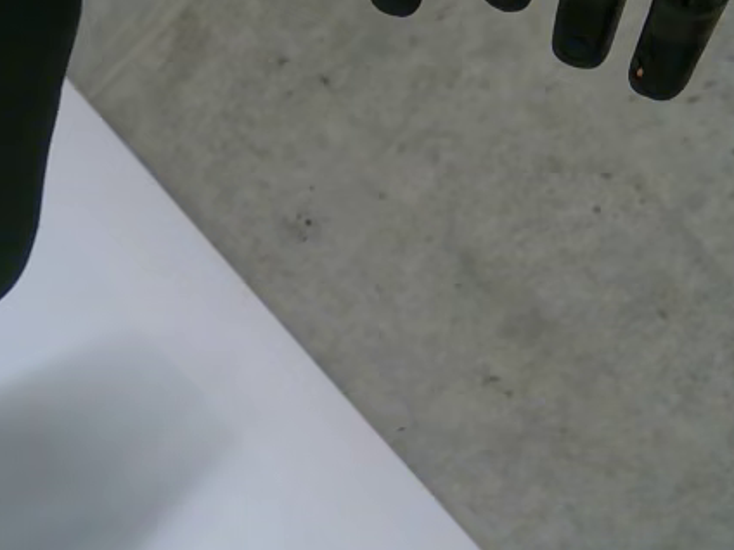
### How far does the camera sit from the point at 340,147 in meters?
0.561 m

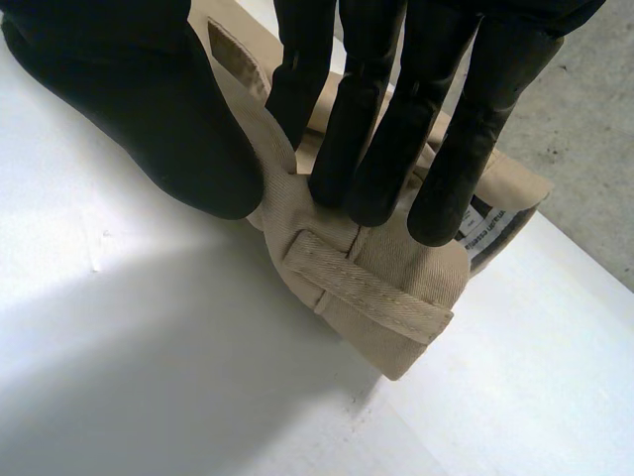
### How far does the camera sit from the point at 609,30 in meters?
0.510 m

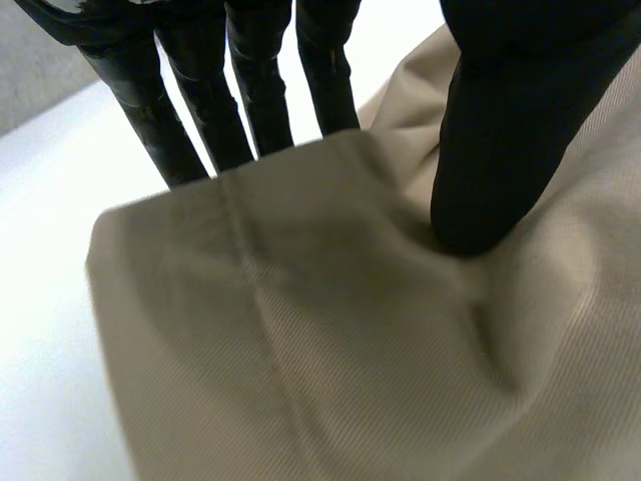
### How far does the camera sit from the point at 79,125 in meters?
0.485 m

